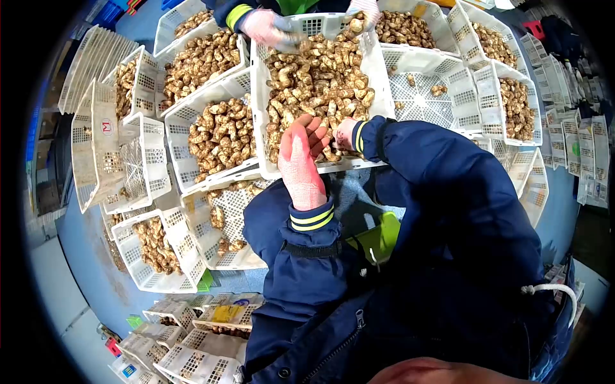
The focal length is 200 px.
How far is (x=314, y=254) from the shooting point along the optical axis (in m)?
0.29

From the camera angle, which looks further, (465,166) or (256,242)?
(256,242)

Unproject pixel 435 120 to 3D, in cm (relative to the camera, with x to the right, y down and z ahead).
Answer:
(52.3, -32.7, 75.5)

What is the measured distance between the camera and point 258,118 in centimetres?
44.2

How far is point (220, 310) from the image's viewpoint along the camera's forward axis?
0.65m

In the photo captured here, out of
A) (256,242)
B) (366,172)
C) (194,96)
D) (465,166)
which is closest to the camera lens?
(465,166)

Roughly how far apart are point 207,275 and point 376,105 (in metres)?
1.05

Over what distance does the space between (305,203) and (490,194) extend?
0.25 meters

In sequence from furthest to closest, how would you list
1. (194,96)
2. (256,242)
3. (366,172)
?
(366,172)
(194,96)
(256,242)

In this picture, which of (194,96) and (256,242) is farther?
(194,96)

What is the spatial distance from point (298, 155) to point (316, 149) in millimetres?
72

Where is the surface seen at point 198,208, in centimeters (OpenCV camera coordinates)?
(-54.2, 7.1, 74.0)

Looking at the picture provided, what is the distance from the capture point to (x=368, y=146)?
37.1 centimetres

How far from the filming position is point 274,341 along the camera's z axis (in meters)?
0.23

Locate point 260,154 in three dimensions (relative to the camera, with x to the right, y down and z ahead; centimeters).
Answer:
(-15.1, -9.0, 46.0)

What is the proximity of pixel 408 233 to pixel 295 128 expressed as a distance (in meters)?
0.36

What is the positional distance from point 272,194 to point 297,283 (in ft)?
0.53

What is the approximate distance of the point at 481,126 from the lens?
0.61 metres

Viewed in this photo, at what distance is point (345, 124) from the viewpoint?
45.4cm

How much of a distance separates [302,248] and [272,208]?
0.313 ft

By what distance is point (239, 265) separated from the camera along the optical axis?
688 millimetres

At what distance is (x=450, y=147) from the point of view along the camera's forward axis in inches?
9.14

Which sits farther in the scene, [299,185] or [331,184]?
[331,184]
